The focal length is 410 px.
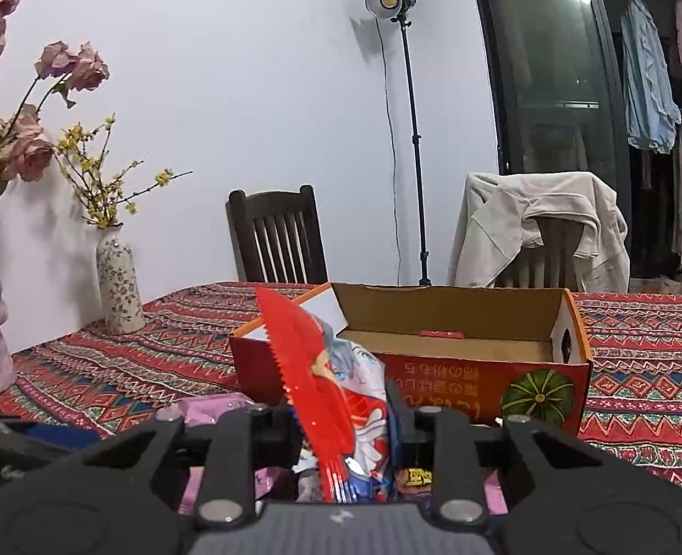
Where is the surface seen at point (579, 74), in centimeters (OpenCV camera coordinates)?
(121.3, -105.3, 164.4)

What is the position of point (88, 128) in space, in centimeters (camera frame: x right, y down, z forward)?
(-52.4, -31.7, 69.4)

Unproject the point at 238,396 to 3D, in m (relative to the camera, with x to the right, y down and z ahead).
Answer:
(-0.096, 0.111, 0.363)

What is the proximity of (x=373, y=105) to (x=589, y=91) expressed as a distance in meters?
1.128

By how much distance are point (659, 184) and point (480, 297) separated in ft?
10.051

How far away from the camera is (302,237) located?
136.0cm

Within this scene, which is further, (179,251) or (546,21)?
(546,21)

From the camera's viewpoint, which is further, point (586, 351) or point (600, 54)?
point (600, 54)

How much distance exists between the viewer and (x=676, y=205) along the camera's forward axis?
89.61 inches

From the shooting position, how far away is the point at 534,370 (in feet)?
0.887

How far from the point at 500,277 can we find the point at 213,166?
92.3 centimetres

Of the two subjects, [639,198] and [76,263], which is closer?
[76,263]

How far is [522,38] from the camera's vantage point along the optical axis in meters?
1.708

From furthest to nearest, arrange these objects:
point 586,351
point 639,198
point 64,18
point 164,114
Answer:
point 639,198 > point 164,114 > point 64,18 > point 586,351

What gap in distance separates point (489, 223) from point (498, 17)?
4.420 ft

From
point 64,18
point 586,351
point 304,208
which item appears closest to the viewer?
point 586,351

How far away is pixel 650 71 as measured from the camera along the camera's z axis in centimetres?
171.9

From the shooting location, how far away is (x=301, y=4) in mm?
1354

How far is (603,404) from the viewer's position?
309mm

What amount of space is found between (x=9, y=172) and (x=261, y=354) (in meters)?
0.381

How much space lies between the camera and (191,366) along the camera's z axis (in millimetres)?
492

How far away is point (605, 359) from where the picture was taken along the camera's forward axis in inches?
15.56

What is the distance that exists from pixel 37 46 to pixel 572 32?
223.0 cm
